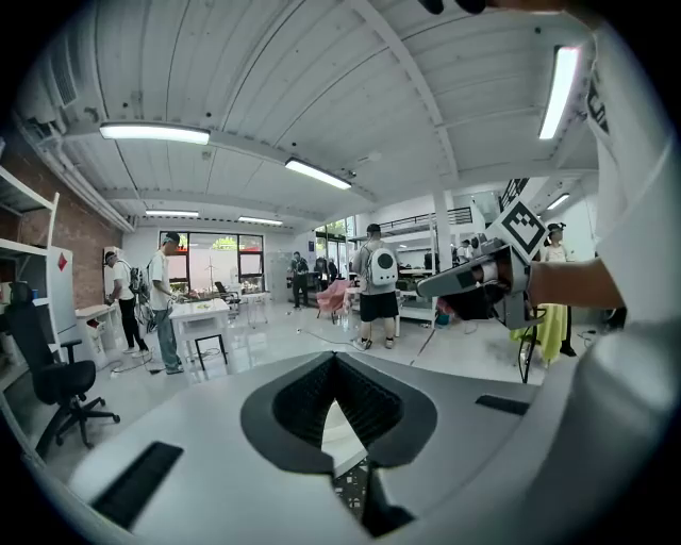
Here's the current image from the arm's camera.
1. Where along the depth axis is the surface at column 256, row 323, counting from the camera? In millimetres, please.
3366 millimetres or so.
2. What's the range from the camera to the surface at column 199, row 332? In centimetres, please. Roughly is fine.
Roughly 128 centimetres from the viewpoint.
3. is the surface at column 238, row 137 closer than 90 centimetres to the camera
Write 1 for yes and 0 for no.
0
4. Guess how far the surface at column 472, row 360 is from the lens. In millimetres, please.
Close to 1426 millimetres.
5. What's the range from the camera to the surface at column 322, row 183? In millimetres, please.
3046 millimetres, roughly.
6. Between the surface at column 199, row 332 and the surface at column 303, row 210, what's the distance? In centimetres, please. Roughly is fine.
It comes to 400 centimetres.
